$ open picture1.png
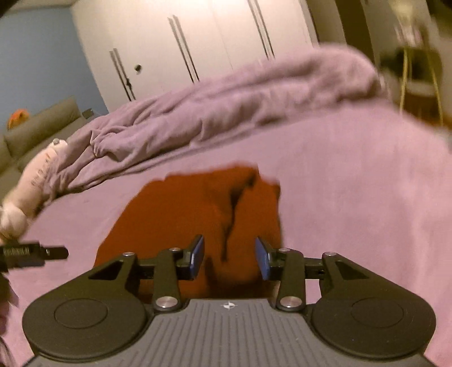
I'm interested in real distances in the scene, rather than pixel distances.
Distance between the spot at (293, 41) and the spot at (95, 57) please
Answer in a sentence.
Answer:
From the spot at (293, 41) to the spot at (95, 57) it is 2295mm.
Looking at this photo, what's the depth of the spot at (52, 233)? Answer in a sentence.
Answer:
The spot at (52, 233) appears at a camera distance of 472mm.
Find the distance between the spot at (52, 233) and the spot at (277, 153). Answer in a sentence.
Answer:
The distance from the spot at (52, 233) to the spot at (277, 153) is 677mm.
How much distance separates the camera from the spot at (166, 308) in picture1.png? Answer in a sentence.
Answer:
Along the camera's viewing axis, the spot at (166, 308) in picture1.png is 53mm out.
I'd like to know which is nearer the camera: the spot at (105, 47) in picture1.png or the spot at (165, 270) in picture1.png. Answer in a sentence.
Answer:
The nearer to the camera, of the spot at (105, 47) in picture1.png and the spot at (165, 270) in picture1.png, is the spot at (165, 270) in picture1.png.
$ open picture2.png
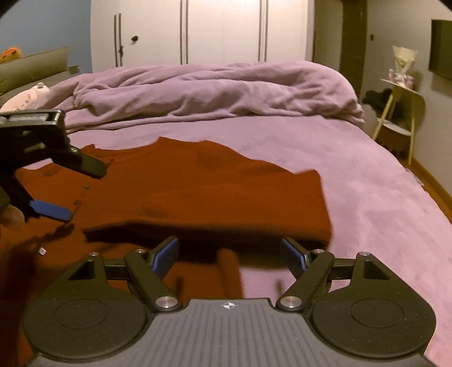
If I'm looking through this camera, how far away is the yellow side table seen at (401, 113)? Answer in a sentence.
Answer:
Looking through the camera, the yellow side table seen at (401, 113) is about 1542mm away.
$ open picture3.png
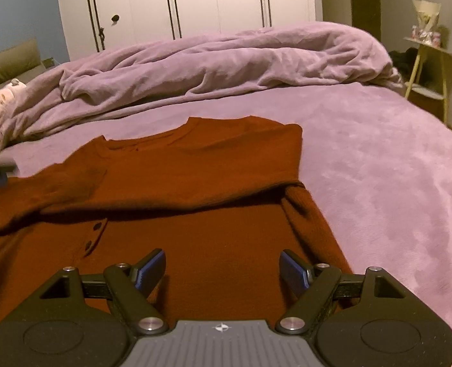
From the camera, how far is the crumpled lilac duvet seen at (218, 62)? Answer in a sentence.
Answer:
The crumpled lilac duvet seen at (218, 62) sits 553mm from the camera.
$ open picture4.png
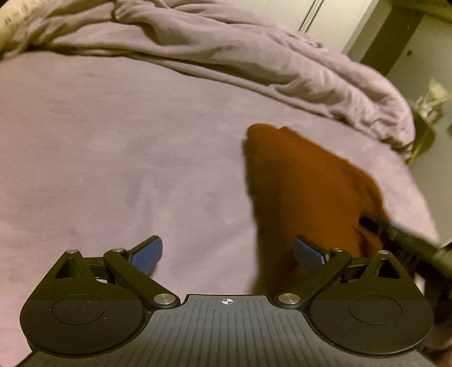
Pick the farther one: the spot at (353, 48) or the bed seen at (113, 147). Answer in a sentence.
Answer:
As for the spot at (353, 48) and the bed seen at (113, 147), the farther away is the spot at (353, 48).
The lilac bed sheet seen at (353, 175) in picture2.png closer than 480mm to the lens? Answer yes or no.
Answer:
Yes.
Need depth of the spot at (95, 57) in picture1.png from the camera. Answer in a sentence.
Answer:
The spot at (95, 57) in picture1.png sits 1811mm from the camera.
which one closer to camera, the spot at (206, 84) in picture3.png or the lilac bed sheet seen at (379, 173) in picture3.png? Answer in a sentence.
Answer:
Measured from the camera, the closer of the spot at (206, 84) in picture3.png and the lilac bed sheet seen at (379, 173) in picture3.png is the lilac bed sheet seen at (379, 173) in picture3.png.
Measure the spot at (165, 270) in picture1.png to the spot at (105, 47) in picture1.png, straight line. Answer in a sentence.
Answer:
The Euclidean distance from the spot at (165, 270) in picture1.png to the spot at (105, 47) in picture1.png measures 2801mm.
